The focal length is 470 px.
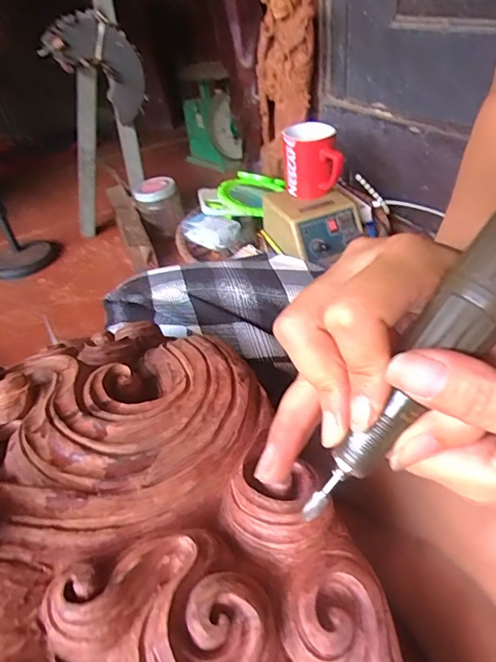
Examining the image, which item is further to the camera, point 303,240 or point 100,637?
point 303,240

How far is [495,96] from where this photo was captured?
0.318 m

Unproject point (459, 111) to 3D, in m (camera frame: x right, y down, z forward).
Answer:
(0.295, -0.306, 0.657)

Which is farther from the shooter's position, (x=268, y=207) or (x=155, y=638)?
(x=268, y=207)

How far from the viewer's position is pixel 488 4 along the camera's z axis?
58.8cm

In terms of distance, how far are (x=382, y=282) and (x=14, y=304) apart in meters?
0.687

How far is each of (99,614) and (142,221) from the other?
739 millimetres

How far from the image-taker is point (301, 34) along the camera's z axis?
763mm

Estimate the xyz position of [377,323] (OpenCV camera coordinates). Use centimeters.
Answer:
(4.1, -0.2, 14.9)

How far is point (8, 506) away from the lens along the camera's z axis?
0.174 meters

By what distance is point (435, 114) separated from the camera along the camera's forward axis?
2.257 ft

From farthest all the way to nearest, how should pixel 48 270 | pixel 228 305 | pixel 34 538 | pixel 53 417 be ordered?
pixel 48 270, pixel 228 305, pixel 53 417, pixel 34 538

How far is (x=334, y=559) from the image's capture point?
0.184 metres

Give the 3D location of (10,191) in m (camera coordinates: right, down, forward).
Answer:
(-0.537, -0.315, 1.084)

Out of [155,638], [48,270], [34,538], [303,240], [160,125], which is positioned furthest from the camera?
[160,125]

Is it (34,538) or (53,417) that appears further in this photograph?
(53,417)

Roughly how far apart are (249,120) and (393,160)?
32.2 centimetres

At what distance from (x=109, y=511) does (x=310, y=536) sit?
0.080m

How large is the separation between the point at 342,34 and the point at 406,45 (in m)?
0.133

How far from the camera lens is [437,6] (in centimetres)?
63.5

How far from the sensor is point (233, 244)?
2.549ft

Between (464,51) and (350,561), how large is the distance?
2.240 feet

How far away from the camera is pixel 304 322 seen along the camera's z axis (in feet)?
0.545
